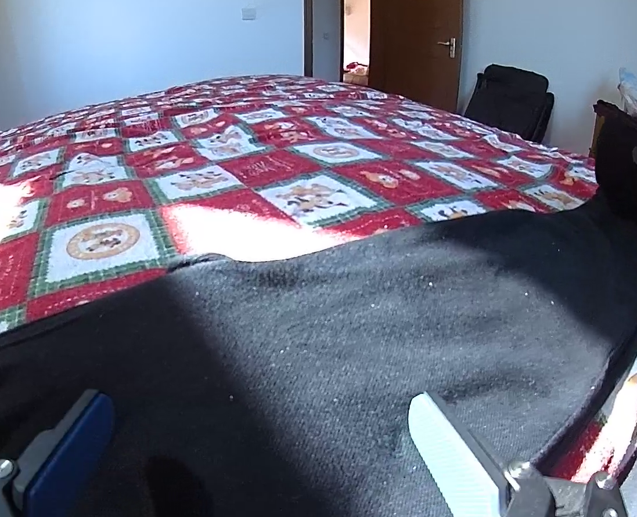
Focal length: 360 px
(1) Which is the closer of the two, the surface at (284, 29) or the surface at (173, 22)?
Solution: the surface at (173, 22)
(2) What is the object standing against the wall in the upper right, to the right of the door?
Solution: A black chair
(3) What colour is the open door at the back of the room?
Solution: The open door is brown.
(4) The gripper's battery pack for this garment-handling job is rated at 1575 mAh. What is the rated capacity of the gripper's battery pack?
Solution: 1575 mAh
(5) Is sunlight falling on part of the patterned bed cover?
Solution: Yes, it is.
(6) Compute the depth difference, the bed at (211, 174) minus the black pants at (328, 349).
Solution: 0.19 metres
